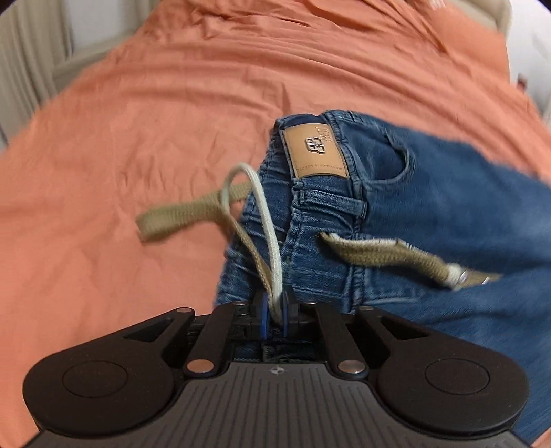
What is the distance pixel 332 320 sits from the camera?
0.088m

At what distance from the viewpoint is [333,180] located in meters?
0.197

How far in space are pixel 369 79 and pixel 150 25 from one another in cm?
75.7

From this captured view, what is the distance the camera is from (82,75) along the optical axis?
333 mm

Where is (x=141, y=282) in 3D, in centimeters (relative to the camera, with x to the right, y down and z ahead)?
(-8.3, 3.2, 14.0)

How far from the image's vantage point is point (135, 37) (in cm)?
55.4

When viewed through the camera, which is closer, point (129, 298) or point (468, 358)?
point (468, 358)

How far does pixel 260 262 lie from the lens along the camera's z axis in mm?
144

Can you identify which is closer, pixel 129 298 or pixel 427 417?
pixel 427 417

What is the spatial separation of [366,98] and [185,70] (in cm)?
25.4

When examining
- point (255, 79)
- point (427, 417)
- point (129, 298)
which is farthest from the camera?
point (255, 79)

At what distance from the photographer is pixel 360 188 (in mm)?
191

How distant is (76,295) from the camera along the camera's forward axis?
12.5cm

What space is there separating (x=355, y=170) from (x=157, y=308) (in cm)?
18.1

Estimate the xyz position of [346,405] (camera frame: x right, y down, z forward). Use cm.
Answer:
(1.6, 3.9, 4.6)

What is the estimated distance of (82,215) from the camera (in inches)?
6.16

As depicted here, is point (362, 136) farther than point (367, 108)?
No

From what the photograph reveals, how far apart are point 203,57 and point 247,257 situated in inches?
13.04

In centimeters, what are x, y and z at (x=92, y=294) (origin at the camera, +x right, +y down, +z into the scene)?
(-11.6, 4.1, 12.8)

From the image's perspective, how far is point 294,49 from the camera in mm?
383

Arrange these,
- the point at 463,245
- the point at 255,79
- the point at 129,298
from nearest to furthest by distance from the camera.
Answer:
the point at 129,298
the point at 463,245
the point at 255,79

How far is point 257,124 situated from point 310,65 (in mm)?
176

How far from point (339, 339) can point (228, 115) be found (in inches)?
9.66
